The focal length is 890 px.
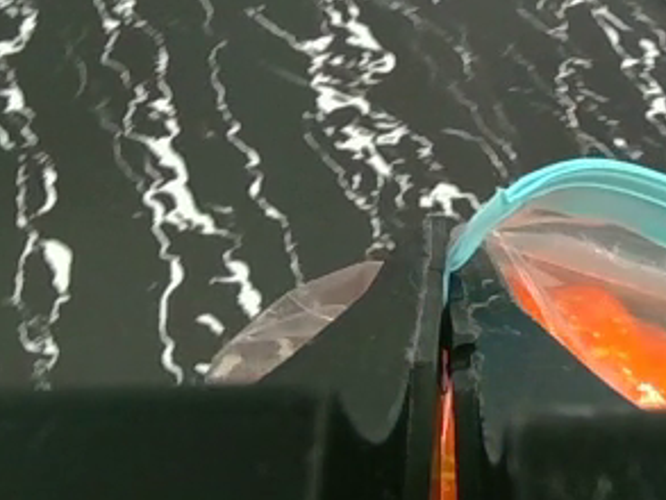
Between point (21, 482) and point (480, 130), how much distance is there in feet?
1.529

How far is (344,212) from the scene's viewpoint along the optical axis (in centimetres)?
41.9

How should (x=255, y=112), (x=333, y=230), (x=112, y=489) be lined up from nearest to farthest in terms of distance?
(x=112, y=489)
(x=333, y=230)
(x=255, y=112)

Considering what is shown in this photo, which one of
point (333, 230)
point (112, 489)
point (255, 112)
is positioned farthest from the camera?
point (255, 112)

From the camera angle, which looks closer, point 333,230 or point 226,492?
point 226,492

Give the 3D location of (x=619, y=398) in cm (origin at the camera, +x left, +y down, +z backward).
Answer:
(-2.6, 1.4, -8.0)

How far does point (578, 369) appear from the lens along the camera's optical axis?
0.291 ft

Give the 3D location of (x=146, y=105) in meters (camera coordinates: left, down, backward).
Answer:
(0.089, -0.071, -0.440)

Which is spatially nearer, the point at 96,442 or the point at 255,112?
the point at 96,442

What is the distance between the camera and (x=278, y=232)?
0.402 m

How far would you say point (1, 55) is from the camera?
1.450ft

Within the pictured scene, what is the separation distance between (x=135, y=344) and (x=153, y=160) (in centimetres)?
10.2

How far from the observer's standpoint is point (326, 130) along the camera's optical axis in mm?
457

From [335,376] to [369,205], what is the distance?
0.339m

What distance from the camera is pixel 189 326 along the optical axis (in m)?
0.358

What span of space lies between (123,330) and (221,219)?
71 millimetres

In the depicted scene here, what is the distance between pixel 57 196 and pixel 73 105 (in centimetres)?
6.0

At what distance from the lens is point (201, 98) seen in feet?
1.485

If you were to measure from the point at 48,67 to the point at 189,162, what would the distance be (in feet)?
0.294

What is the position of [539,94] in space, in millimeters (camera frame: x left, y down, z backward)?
(-125, -94, -523)

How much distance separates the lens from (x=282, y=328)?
1.179 feet

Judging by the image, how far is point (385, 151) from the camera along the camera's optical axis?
0.455m

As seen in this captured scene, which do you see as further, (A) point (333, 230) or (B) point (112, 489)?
(A) point (333, 230)
